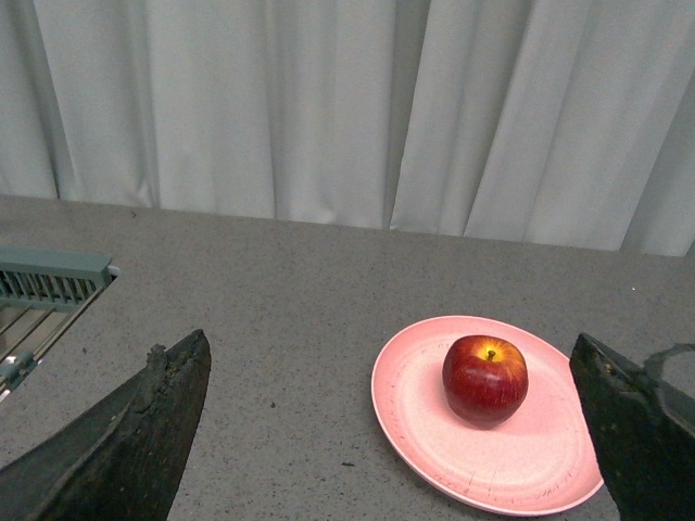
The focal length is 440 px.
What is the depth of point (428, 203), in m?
0.713
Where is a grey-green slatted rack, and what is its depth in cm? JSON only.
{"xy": [49, 287], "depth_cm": 60.8}
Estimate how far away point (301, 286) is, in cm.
59.4
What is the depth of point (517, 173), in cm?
66.5
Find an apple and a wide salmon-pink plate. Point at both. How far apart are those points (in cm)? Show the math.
Apple: pixel (483, 369), depth ≈ 38.3 cm
Wide salmon-pink plate: pixel (532, 466), depth ≈ 37.9 cm
Gap in the image plane ≈ 9.5 cm
Depth gap = 38.3 - 37.9 = 0.4 cm
Straight-line distance = √(gap in the image plane² + depth gap²) = √(9.5² + 0.4²) = 9.5 cm
